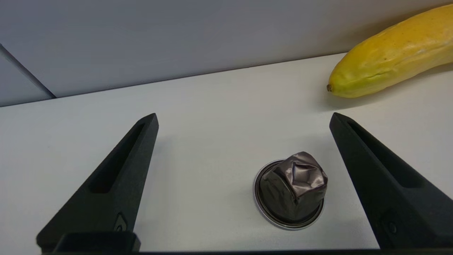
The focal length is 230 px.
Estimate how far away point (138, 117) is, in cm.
16.0
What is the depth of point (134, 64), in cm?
16.1
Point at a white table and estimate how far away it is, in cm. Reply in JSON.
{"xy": [212, 106], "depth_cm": 16.3}
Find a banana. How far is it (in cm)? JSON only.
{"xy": [392, 56], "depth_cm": 13.0}
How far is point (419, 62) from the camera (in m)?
0.135
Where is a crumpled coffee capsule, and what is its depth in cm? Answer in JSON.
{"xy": [292, 189], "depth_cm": 9.5}
